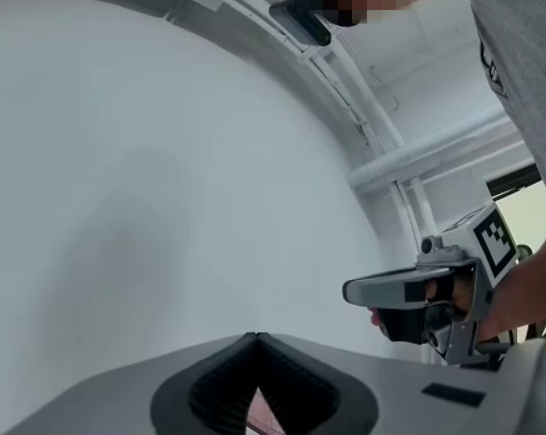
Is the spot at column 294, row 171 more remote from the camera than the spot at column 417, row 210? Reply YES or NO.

NO

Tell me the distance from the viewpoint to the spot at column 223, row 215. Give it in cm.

50.8

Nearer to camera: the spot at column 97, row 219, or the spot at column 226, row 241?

spot at column 97, row 219

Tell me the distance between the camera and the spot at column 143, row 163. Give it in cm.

39.1

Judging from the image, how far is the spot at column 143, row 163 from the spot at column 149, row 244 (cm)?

20.4

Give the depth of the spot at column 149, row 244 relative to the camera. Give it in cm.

33.9

